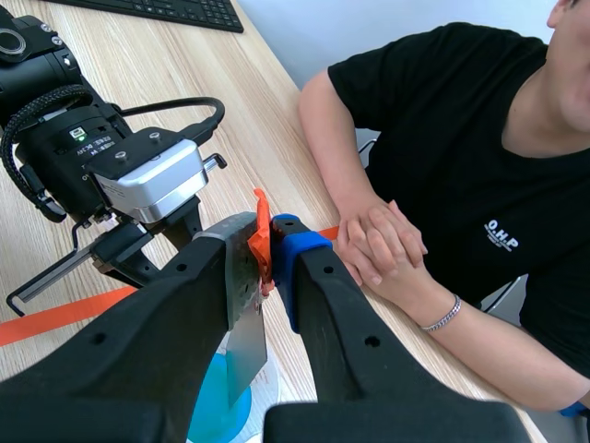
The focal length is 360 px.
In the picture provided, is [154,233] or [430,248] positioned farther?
[430,248]

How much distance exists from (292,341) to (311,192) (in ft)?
0.800

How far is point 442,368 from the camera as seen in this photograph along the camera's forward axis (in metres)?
0.484

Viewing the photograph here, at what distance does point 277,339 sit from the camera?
409mm

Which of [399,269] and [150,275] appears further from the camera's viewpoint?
[399,269]

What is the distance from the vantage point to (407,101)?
0.587 m

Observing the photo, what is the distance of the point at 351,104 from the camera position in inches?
24.47

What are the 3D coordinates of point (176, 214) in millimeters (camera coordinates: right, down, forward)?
(-83, -3, 243)

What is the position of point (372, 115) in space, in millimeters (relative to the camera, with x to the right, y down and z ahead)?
(127, -180, 629)

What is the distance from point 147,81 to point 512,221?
1.950ft

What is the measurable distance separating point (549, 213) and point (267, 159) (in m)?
0.418

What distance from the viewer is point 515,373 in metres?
0.476

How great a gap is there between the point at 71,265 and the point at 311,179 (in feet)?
1.342

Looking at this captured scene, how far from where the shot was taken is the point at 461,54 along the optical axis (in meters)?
0.532

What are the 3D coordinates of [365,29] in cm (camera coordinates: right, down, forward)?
(15.3, -44.3, 84.0)

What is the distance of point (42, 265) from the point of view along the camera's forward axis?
34.7 cm

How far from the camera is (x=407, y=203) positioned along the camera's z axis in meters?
0.642

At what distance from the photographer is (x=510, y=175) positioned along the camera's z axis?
1.688ft

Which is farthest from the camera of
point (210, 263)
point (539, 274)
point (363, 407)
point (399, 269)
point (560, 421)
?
point (560, 421)

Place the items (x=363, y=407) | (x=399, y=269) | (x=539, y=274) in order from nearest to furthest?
(x=363, y=407) < (x=399, y=269) < (x=539, y=274)

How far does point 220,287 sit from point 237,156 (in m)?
0.466

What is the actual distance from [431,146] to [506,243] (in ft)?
0.615
